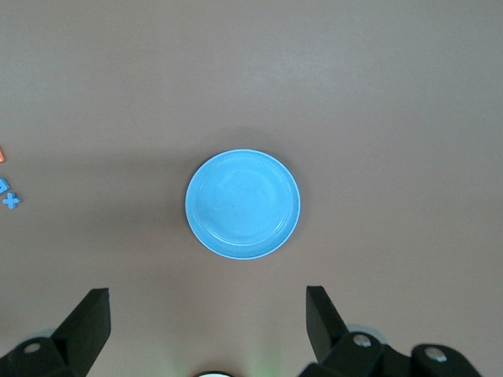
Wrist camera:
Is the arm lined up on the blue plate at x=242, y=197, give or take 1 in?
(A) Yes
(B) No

(B) No

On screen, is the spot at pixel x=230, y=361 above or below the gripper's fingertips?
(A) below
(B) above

(A) below

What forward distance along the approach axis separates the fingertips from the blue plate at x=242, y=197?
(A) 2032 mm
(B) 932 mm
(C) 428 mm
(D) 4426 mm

(C) 428 mm

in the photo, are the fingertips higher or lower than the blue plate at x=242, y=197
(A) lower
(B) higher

(A) lower

